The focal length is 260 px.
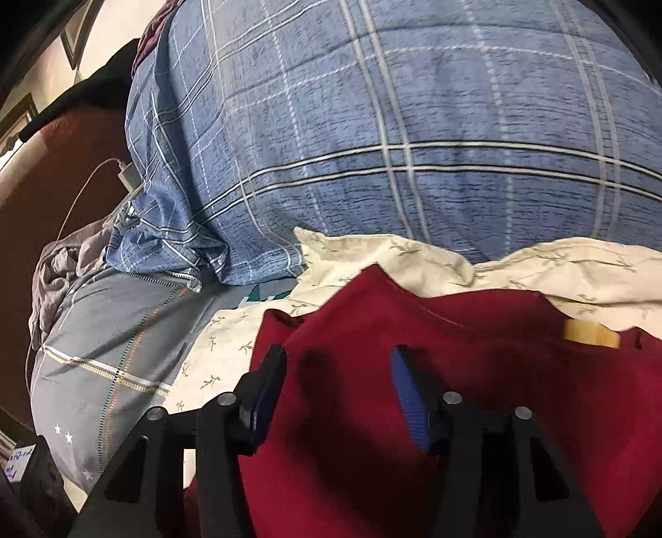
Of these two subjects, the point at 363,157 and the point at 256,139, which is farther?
the point at 256,139

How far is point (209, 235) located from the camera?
0.904 ft

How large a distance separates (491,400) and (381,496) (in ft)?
0.200

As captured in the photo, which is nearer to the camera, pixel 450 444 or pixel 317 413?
pixel 450 444

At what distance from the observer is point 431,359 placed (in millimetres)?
109

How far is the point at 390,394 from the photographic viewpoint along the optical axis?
0.106 meters

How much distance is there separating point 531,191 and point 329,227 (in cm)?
15.0

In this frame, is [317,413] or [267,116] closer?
[317,413]

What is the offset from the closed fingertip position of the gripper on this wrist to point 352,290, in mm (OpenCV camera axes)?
(9, -31, 17)

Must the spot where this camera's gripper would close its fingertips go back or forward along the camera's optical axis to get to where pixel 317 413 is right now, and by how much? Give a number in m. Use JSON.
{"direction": "back", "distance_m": 0.021}

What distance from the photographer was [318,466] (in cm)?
8.9

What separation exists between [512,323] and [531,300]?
0.063 ft

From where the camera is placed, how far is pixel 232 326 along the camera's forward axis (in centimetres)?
21.7

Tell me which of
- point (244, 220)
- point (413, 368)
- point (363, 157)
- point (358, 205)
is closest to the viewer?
point (413, 368)

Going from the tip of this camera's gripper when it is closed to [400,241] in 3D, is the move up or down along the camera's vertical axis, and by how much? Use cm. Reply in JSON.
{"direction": "up", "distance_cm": 6.5}

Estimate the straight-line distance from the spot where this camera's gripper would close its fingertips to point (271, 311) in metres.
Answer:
0.055

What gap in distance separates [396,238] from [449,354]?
0.319 ft

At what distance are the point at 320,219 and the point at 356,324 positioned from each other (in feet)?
0.322

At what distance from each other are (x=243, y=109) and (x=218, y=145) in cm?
5.1

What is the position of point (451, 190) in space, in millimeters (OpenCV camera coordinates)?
(73, -57, 141)

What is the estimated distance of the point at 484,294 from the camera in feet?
0.409

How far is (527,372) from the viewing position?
0.282 feet

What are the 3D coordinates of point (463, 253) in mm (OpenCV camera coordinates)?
(91, -20, 164)

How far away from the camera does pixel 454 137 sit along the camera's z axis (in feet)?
0.403

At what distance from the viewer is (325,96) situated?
146 millimetres

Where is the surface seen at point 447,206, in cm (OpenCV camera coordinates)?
(7.3, -4.8, 14.8)

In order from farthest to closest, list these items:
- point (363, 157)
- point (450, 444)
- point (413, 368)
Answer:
point (363, 157), point (413, 368), point (450, 444)
